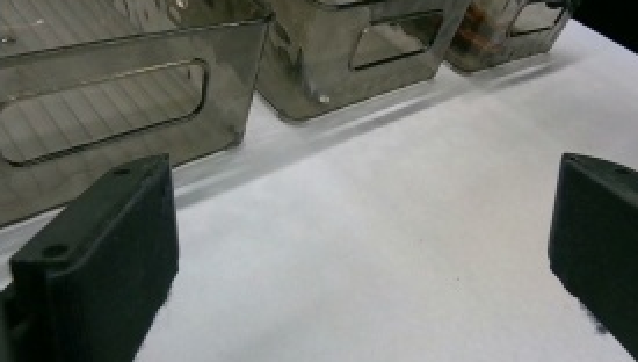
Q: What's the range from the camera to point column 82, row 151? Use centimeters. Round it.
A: 20 cm
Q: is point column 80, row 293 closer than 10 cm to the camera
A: Yep
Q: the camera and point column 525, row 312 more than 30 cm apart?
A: Nope
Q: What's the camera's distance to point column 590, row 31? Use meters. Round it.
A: 0.56 m
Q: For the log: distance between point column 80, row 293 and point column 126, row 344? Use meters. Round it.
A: 0.02 m
